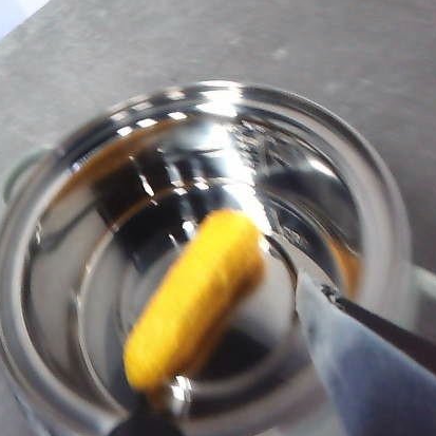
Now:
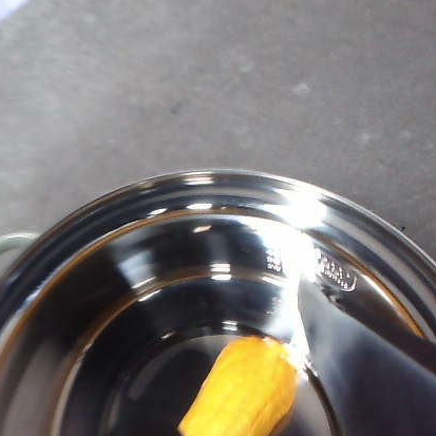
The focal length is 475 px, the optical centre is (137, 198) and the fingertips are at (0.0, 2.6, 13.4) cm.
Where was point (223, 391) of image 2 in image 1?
[204, 243]
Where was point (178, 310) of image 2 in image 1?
[176, 211]
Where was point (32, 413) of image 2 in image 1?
[70, 270]
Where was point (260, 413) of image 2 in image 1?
[232, 257]
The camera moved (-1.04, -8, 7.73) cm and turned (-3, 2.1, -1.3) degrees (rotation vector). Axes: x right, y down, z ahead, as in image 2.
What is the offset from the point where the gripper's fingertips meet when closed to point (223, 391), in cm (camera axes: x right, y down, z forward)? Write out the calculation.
In image 1: (204, 243)
Lens distortion: small
With the camera's turn undone = (204, 243) rotated by (3, -2.1, 1.3) degrees = (185, 219)
Disparity in y = 219 - 391 = -172 px
Pixels from centre = 219 - 198 = 21 px
Depth = (focal length * move down - pixels from centre * move ahead) / disparity = (475 * (-8) - 21 * 7.73) / (-172) = (-3800 - 162.33) / (-172) = -3962.33 / (-172) = 23.0 cm
Right of the camera = (x - centre x) * depth / focal length = (223 - 137) * 23.0 / 475 = 4.2 cm
Down from the camera = (y - centre y) * depth / focal length = (391 - 198) * 23.0 / 475 = 9.3 cm
From the fingertips = (right, down, depth) - fingertips = (4.2, 9.3, 23.0) - (0.0, 2.6, 13.4) = (4.2, 6.7, 9.6) cm
Would the fingertips close on that exact spot? no
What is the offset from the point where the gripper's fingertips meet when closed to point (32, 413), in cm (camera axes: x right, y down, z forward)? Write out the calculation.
In image 1: (70, 270)
Lens distortion: small
With the camera's turn undone = (70, 270) rotated by (3, -2.1, 1.3) degrees = (51, 243)
Disparity in y = 243 - 413 = -170 px
Pixels from centre = 243 - 198 = 45 px
Depth = (focal length * move down - pixels from centre * move ahead) / disparity = (475 * (-8) - 45 * 7.73) / (-170) = (-3800 - 347.85) / (-170) = -4147.85 / (-170) = 24.4 cm
Right of the camera = (x - centre x) * depth / focal length = (32 - 137) * 24.4 / 475 = -5.4 cm
Down from the camera = (y - centre y) * depth / focal length = (413 - 198) * 24.4 / 475 = 11.0 cm
From the fingertips = (right, down, depth) - fingertips = (-5.4, 11.0, 24.4) - (0.0, 2.6, 13.4) = (-5.4, 8.4, 11.0) cm
Would the fingertips close on that exact spot? no
